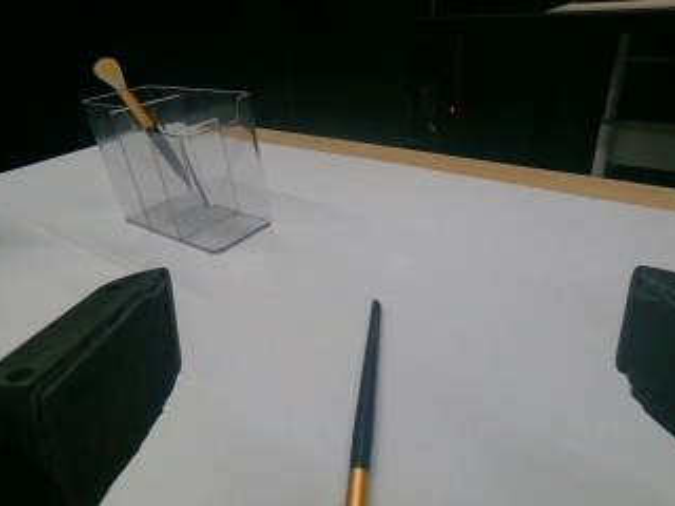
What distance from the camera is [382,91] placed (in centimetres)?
173.5

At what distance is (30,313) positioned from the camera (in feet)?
0.951

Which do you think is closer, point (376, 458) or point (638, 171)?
point (376, 458)

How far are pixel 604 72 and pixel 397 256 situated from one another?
152.5 cm

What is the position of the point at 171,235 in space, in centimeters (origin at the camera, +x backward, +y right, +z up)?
(-35.9, -12.7, 1.4)

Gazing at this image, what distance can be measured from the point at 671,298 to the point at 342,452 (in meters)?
0.143

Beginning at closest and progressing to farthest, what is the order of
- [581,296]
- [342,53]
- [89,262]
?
[581,296] → [89,262] → [342,53]

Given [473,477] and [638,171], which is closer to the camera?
[473,477]

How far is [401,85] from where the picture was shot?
1.788 meters

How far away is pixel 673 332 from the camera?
0.226ft

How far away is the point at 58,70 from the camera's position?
2.281ft

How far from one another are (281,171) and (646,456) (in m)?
0.388

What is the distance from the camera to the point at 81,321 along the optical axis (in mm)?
68

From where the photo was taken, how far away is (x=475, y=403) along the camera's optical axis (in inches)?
7.73

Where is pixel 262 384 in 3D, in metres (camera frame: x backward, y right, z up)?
(-0.219, -0.035, -0.062)

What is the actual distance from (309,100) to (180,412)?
1437mm

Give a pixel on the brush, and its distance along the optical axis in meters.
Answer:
(365, 407), 0.193 meters

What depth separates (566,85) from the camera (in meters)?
1.521
